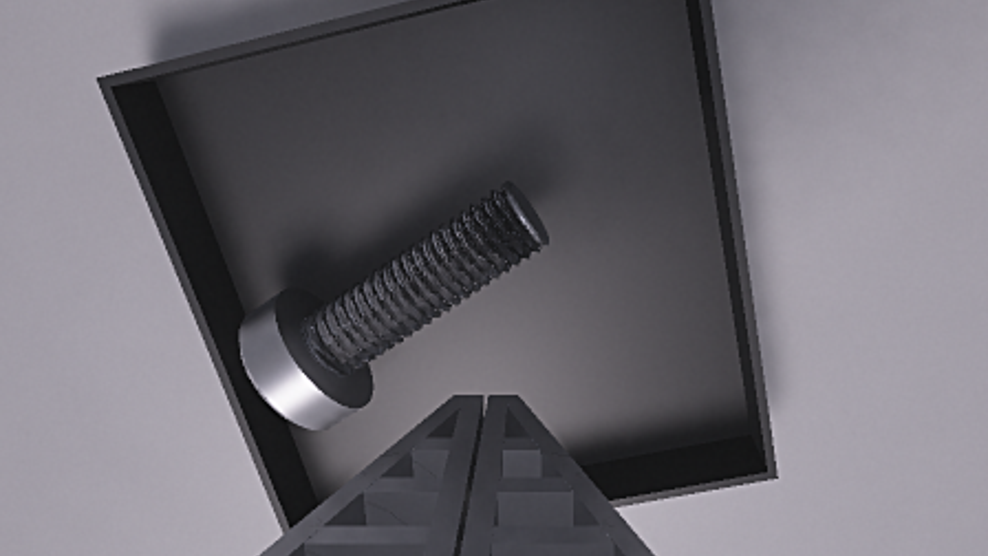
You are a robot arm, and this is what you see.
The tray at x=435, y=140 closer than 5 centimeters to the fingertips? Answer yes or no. No.
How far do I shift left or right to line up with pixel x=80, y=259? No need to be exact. Left: 10 centimeters.
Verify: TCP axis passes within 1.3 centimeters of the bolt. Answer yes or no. No.
